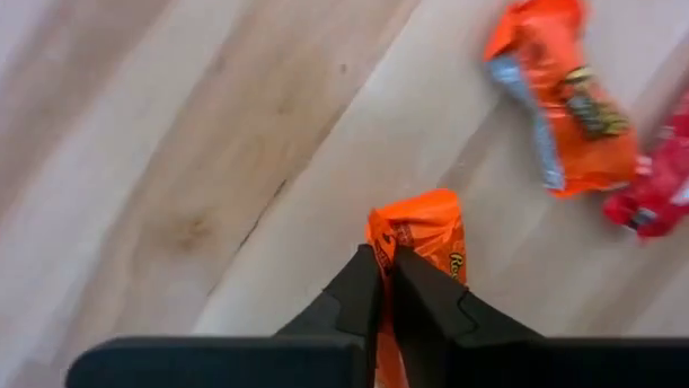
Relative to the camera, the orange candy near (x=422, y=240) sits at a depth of 10.3 cm.
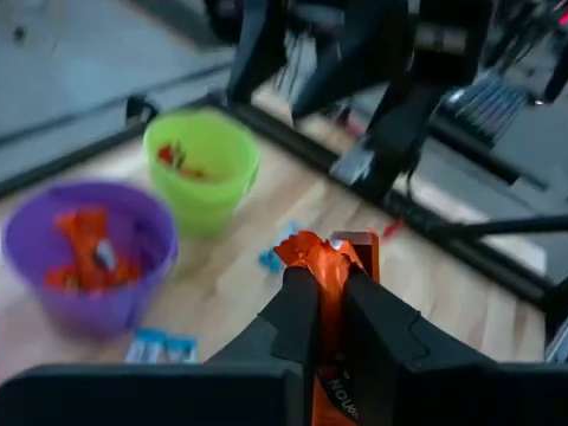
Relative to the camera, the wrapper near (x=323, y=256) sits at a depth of 9.7 cm.
